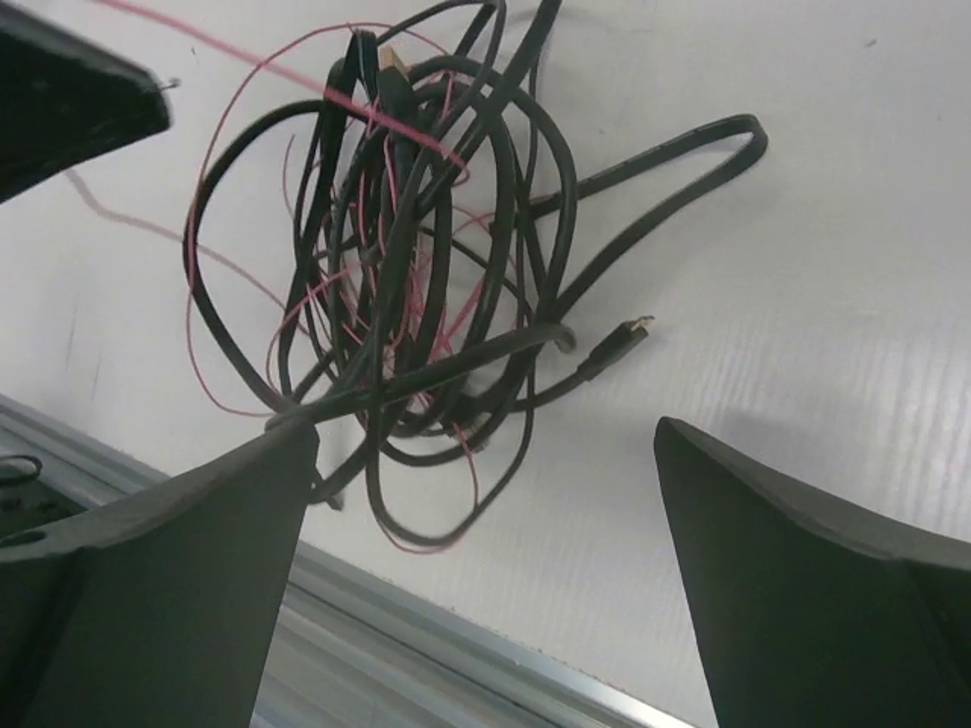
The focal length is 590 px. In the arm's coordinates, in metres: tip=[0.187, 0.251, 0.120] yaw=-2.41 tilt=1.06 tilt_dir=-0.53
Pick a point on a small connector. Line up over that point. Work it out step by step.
Small connector: at (628, 334)
Going straight down, the gripper lands at: (611, 437)
Offset right in the picture ≈ 0.013 m
Offset up in the picture ≈ 0.040 m
Picture right, in the arm's axes = (cos(yaw), sin(yaw)) = (cos(-2.41), sin(-2.41)) = (-0.744, -0.668)
Picture up, in the arm's axes = (-sin(yaw), cos(yaw)) = (0.668, -0.744)
Move = offset right × picture right + offset up × picture up = 0.013 × (-0.744, -0.668) + 0.040 × (0.668, -0.744) = (0.017, -0.038) m
New position = tip + move = (0.187, 0.251) + (0.017, -0.038) = (0.204, 0.213) m
Length of the move = √(0.017² + (-0.038)²) = 0.042 m
Lined up to begin with (within 0.02 m)? 0.042 ≥ 0.02, so no
